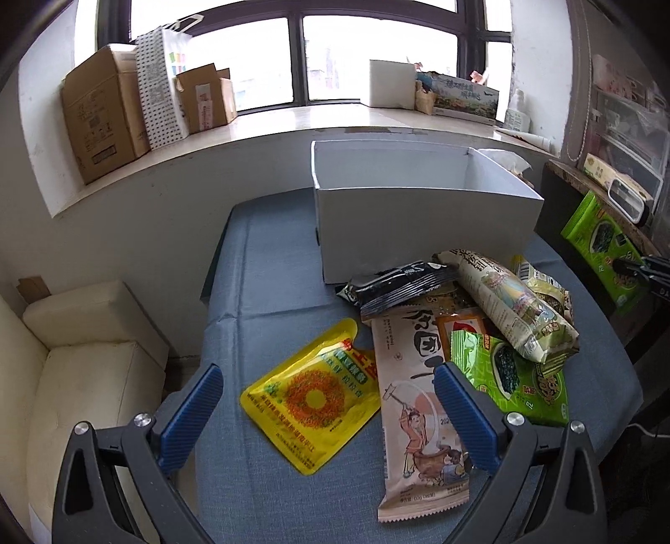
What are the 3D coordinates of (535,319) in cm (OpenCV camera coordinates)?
(15.1, 2.2, 14.5)

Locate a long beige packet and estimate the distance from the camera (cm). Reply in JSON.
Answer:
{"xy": [415, 398], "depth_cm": 17.4}

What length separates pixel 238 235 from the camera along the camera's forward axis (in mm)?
389

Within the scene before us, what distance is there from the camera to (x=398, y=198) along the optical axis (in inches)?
9.15

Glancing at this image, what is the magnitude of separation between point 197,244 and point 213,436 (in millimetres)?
461

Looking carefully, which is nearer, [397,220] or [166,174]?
[397,220]

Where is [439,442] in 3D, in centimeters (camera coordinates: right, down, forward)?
(7.8, 10.9, 15.0)

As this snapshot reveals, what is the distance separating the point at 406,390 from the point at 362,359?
48 mm

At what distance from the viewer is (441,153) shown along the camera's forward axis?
0.378 metres

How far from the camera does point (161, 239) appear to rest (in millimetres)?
493

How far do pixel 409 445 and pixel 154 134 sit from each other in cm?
86.4

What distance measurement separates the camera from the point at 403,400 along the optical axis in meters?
0.175

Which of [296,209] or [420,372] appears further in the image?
[296,209]

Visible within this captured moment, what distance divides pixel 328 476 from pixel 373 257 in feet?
0.737

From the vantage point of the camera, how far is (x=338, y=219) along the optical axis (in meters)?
0.248

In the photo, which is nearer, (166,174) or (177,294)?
(166,174)

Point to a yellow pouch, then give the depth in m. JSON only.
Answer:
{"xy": [310, 393], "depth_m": 0.196}

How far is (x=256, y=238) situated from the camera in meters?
0.378

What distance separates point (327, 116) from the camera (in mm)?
528
